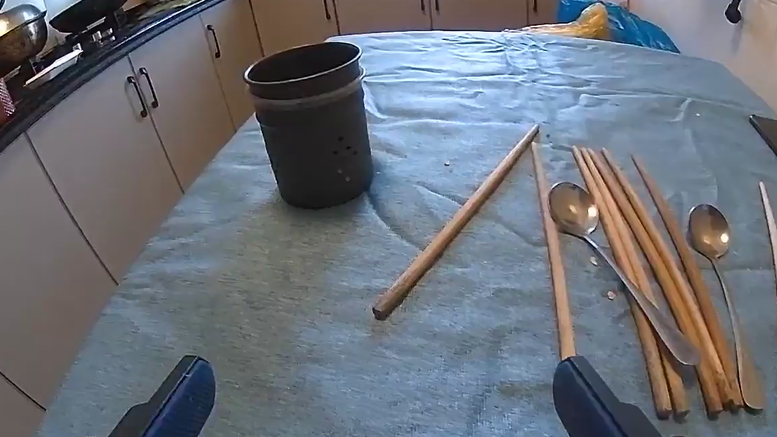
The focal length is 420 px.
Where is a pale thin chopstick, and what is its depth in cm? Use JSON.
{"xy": [465, 213], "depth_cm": 27.2}
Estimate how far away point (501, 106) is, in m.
0.396
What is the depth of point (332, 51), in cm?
28.7
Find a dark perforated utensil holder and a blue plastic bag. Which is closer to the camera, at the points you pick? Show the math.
Dark perforated utensil holder: at (307, 91), depth ≈ 23.9 cm
Blue plastic bag: at (627, 26), depth ≈ 80.6 cm
Comparison: 23.9 < 80.6
Closer: dark perforated utensil holder
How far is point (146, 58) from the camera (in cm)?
95.7
